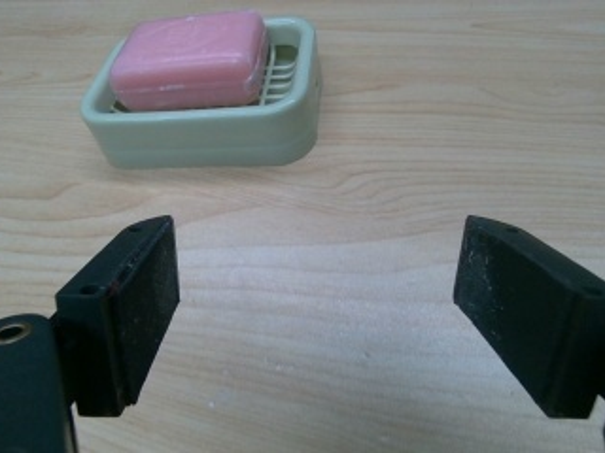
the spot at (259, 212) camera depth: 19.6 centimetres.
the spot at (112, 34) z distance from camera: 31.4 centimetres.
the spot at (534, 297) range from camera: 7.7 centimetres.
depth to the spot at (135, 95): 20.7 centimetres.
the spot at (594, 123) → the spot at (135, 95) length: 22.8 centimetres.
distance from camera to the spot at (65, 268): 19.0 centimetres.
